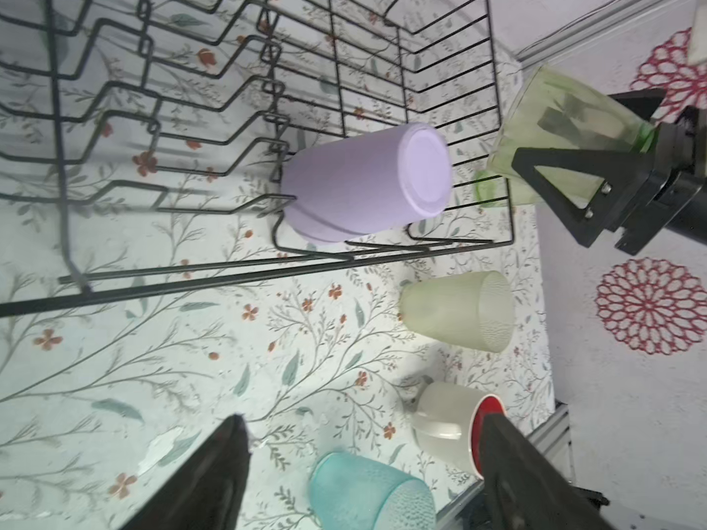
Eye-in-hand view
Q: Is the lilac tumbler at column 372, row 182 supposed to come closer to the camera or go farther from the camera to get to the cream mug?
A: farther
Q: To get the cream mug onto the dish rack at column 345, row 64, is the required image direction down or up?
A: up
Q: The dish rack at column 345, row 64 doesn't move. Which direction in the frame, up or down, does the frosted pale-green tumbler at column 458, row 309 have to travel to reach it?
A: up
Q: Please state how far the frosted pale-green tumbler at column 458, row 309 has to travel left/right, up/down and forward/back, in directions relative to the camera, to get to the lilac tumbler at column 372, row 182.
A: 89 millimetres left, then 102 millimetres up, then 114 millimetres back
